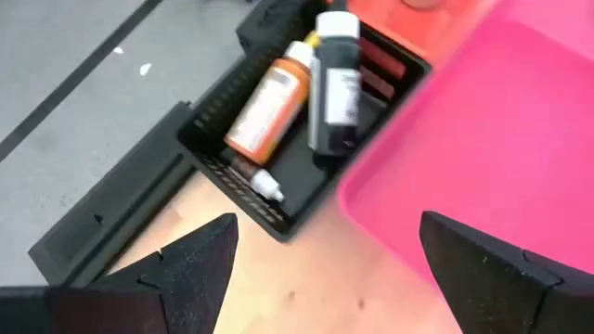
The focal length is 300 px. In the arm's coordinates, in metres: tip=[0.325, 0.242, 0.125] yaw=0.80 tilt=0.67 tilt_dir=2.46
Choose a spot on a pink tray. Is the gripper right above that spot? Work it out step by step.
Pink tray: pixel (479, 157)
Where the gripper would land: (324, 246)
Error right in the picture ≈ 0.124 m
Error up in the picture ≈ 0.067 m
Picture right, in the arm's axes = (cos(yaw), sin(yaw)) = (cos(0.80), sin(0.80)) = (0.697, 0.717)
Picture up, in the arm's axes = (-sin(yaw), cos(yaw)) = (-0.717, 0.697)
Move = error right * picture right + error up * picture up = 0.124 * (0.697, 0.717) + 0.067 * (-0.717, 0.697) = (0.038, 0.136) m
Goal = tip + move = (0.325, 0.242) + (0.038, 0.136) = (0.363, 0.378) m
Length of the move = sqrt(0.038^2 + 0.136^2) = 0.141 m
Lined up (within 0.02 m)? 0.141 >= 0.02, so no
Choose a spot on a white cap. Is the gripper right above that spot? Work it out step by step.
White cap: pixel (337, 23)
Where the gripper would land: (324, 246)
Error right in the picture ≈ 0.012 m
Error up in the picture ≈ 0.140 m
Picture right, in the arm's axes = (cos(yaw), sin(yaw)) = (cos(0.80), sin(0.80)) = (0.697, 0.717)
Picture up, in the arm's axes = (-sin(yaw), cos(yaw)) = (-0.717, 0.697)
Move = error right * picture right + error up * picture up = 0.012 * (0.697, 0.717) + 0.140 * (-0.717, 0.697) = (-0.092, 0.106) m
Goal = tip + move = (0.325, 0.242) + (-0.092, 0.106) = (0.233, 0.348) m
Length of the move = sqrt((-0.092)^2 + 0.106^2) = 0.140 m
Lined up (within 0.02 m)? 0.140 >= 0.02, so no
